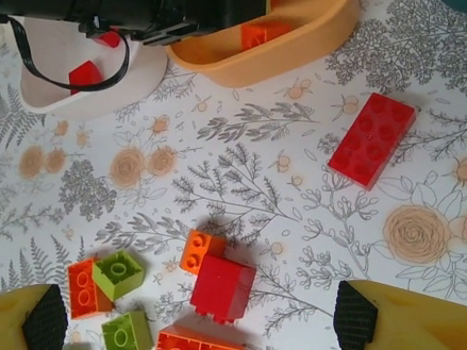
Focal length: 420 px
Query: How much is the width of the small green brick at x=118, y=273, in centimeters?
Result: 3.7 cm
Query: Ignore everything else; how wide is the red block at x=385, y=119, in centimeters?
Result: 3.3 cm
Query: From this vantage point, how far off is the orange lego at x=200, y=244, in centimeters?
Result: 31.9 cm
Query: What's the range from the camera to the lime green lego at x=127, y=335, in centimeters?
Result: 33.5 cm
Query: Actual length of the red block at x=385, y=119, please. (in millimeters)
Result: 63 mm
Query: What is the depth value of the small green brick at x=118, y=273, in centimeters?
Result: 35.4 cm
